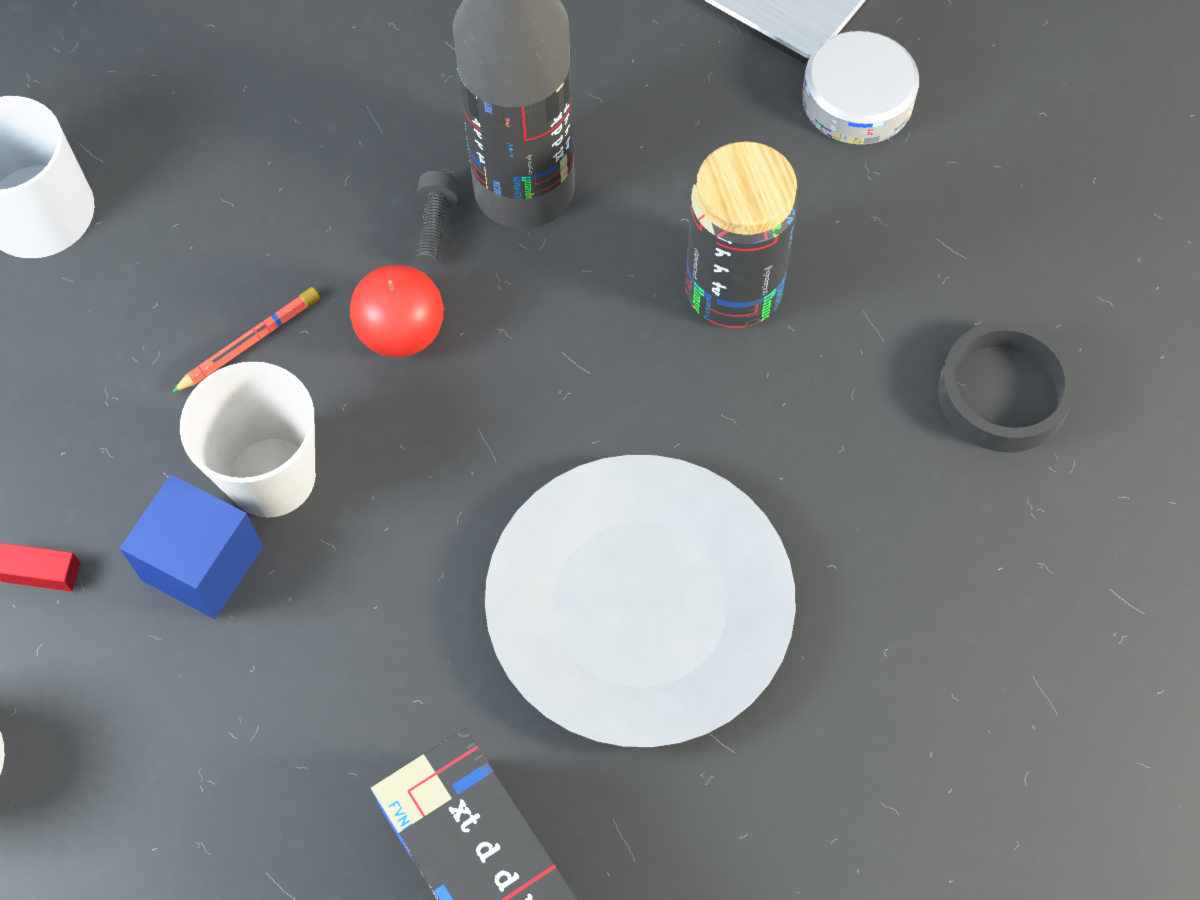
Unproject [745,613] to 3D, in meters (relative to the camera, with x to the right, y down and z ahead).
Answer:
(0.096, 0.108, 1.155)

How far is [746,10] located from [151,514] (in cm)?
60.4

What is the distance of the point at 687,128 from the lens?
133.0 centimetres

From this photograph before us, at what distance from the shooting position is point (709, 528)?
1.181 meters

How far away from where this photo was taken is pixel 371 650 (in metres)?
1.156

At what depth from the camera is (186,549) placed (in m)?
1.123

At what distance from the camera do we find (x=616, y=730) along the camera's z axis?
1115 millimetres

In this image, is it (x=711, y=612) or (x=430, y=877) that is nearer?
(x=430, y=877)

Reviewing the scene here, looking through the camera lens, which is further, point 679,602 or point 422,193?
point 422,193

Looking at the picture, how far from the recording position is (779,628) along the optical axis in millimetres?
1142

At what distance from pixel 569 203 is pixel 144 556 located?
411 mm

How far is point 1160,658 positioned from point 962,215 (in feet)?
1.174

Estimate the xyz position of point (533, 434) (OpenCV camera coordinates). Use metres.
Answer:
(-0.047, -0.011, 1.222)

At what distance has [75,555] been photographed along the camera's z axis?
1171mm

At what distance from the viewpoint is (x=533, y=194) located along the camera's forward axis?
125.4 cm

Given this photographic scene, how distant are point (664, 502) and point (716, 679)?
5.10 inches

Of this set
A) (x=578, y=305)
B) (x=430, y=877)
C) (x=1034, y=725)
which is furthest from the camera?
(x=578, y=305)
